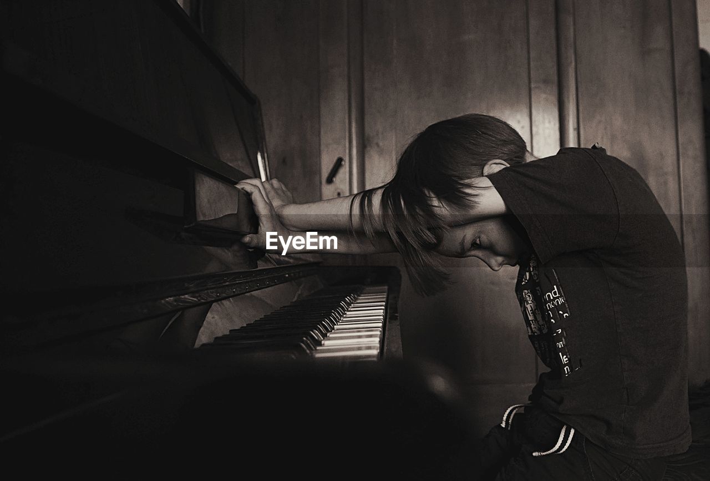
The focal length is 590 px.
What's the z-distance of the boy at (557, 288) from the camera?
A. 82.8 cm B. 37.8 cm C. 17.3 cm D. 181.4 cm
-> A.
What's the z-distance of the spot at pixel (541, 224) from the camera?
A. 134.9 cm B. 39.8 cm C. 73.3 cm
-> C.
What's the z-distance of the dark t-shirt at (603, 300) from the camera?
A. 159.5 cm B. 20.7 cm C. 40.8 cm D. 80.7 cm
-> D.
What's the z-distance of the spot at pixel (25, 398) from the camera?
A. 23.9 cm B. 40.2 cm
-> B.
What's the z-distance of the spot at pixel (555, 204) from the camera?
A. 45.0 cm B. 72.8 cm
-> B.
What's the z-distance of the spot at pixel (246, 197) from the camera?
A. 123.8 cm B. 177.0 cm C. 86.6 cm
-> C.
